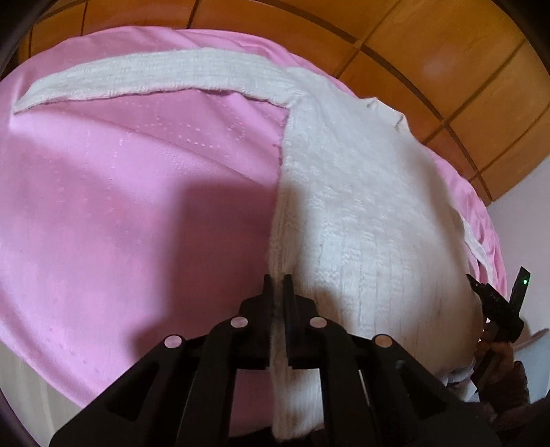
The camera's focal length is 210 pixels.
Question: Depth estimate for the spot at 347,278, please.
[a] 5.1 cm
[b] 8.3 cm
[c] 13.3 cm
Answer: c

Question: Which of the spot at 163,346 or the spot at 262,303 is the shorter distance from the camera?
[a] the spot at 163,346
[b] the spot at 262,303
Answer: a

Question: How far does the camera sit from the spot at 290,198?
[a] 14.7 cm
[b] 68.5 cm
[c] 41.0 cm
[d] 24.6 cm
Answer: a

